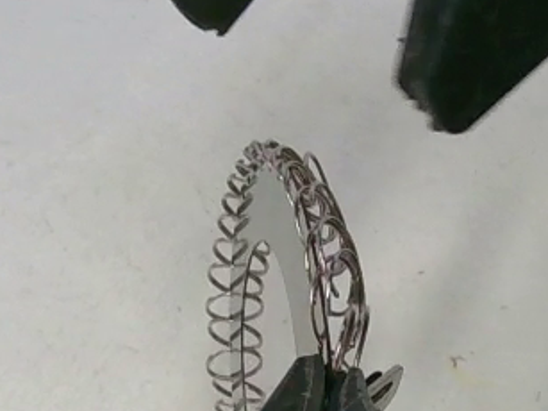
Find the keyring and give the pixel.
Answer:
[293, 260]

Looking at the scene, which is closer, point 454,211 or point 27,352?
point 27,352

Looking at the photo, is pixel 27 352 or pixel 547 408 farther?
pixel 27 352

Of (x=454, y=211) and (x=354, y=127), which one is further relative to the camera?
(x=354, y=127)

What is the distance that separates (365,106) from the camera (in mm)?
505

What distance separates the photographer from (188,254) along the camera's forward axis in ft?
1.46

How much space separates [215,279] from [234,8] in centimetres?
29.3

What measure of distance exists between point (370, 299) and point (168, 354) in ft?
0.40

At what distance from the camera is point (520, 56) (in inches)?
3.72

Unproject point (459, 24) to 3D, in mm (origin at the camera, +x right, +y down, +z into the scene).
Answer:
(24, -23, 92)

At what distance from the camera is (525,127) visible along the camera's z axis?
482 mm

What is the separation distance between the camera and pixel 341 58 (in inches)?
21.07

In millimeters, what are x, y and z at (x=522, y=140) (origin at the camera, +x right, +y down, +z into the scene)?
(170, -45, 476)

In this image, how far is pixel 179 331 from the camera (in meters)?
0.41

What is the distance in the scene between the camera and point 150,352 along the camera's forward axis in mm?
407

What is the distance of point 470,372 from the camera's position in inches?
14.98

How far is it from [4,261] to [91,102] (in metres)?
0.14

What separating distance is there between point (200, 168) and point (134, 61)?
0.12 m
